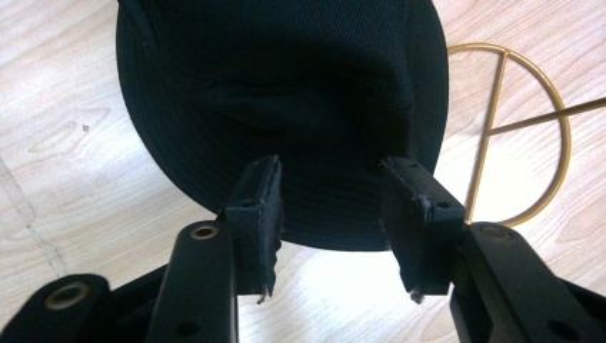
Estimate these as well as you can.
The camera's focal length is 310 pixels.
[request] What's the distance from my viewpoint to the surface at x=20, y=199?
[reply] It's roughly 8.7 inches from the lens.
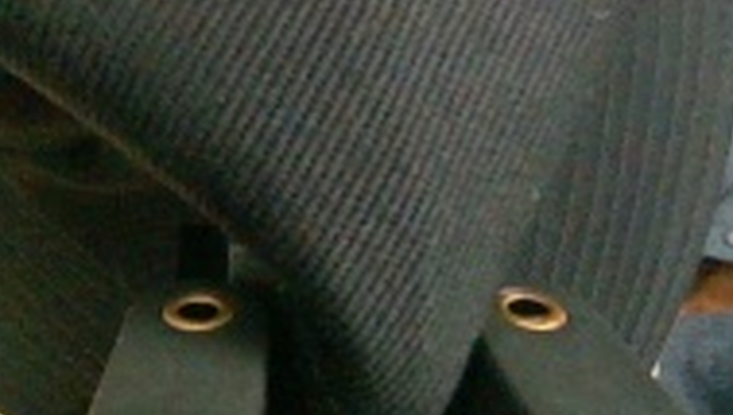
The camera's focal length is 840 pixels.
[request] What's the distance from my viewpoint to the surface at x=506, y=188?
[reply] It's roughly 2.9 inches from the lens.
